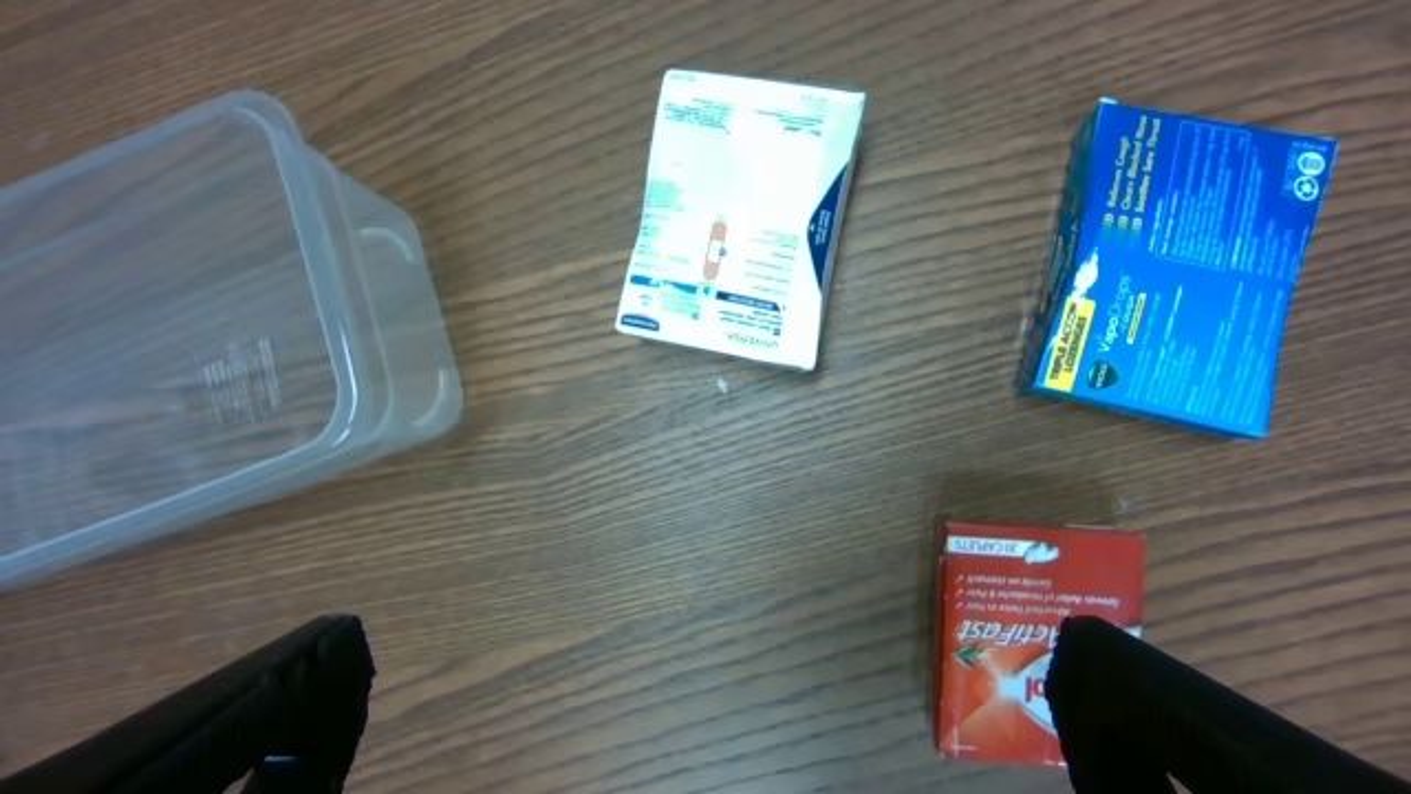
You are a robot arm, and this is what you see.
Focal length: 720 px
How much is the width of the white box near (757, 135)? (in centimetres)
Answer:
7.7
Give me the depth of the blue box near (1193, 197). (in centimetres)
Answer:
26.0
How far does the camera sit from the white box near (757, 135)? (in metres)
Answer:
0.281
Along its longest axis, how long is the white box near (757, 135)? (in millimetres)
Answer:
107
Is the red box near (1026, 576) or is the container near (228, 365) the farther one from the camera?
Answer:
container
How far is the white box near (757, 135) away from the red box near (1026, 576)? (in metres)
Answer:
0.196
